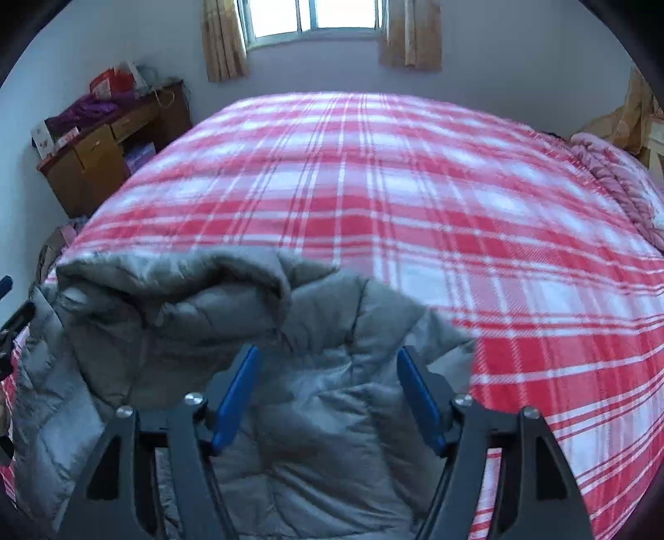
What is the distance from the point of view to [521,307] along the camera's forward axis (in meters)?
0.19

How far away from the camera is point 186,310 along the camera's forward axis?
0.15 meters

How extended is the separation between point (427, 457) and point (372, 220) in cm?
23.3

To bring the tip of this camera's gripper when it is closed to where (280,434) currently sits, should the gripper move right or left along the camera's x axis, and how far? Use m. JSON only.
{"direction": "left", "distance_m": 0.026}

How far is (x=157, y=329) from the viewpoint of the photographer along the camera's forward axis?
0.557 ft

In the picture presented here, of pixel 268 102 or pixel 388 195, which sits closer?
pixel 388 195

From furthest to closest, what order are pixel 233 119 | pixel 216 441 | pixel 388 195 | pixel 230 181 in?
pixel 233 119
pixel 230 181
pixel 388 195
pixel 216 441

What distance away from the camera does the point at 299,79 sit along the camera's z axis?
1334 millimetres

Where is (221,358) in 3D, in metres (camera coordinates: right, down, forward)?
(-0.072, 0.051, 0.162)

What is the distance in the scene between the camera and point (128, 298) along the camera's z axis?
0.543 ft

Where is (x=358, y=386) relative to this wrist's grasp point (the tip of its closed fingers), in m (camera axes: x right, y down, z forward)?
(0.018, 0.022, 0.009)

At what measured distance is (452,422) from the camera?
0.07 metres

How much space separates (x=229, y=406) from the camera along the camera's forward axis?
0.07 meters

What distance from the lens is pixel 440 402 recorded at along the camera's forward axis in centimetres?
7.3

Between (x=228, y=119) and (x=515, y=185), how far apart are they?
808 millimetres

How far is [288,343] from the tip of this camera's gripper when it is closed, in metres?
0.04

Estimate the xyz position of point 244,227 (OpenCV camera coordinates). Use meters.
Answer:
(-0.094, -0.067, 0.284)

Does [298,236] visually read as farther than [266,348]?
Yes

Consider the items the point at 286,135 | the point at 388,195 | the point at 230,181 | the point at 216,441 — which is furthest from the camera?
the point at 286,135

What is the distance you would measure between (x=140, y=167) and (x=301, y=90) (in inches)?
48.64

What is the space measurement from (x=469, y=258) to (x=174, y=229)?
1.180 feet

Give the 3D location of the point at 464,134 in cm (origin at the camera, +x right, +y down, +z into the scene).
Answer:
(35.3, -38.1, 49.4)

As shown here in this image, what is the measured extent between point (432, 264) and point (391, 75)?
1.72 meters

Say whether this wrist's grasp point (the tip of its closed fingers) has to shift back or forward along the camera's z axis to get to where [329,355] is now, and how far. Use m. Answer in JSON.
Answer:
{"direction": "forward", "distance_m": 0.030}

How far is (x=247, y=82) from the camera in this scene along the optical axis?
4.453 feet

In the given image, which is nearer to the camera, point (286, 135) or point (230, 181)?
point (230, 181)

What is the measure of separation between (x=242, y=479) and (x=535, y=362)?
9.49 inches
